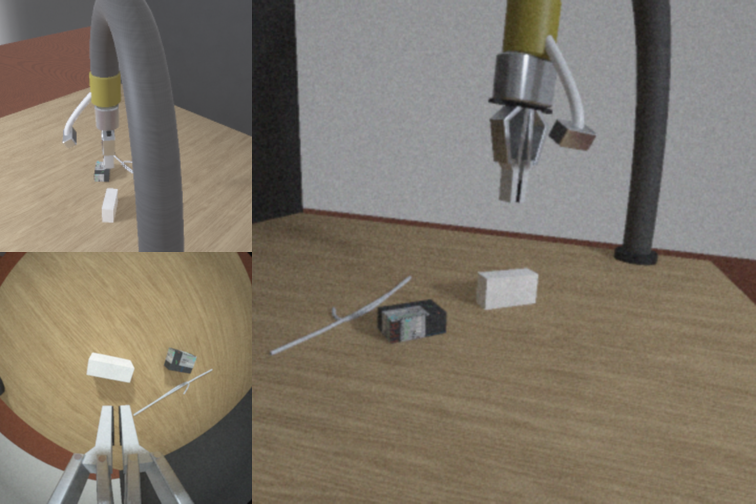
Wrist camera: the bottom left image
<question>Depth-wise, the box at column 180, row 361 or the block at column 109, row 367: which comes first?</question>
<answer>The block.</answer>
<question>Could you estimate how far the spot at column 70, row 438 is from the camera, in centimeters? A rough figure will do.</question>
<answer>~35 cm.</answer>
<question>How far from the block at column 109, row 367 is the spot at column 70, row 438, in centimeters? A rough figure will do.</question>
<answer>~35 cm.</answer>
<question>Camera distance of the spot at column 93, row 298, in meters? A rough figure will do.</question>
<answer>~0.17 m.</answer>
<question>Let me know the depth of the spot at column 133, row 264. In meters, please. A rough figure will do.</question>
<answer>~0.14 m.</answer>
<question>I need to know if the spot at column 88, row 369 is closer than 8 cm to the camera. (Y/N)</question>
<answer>N.</answer>
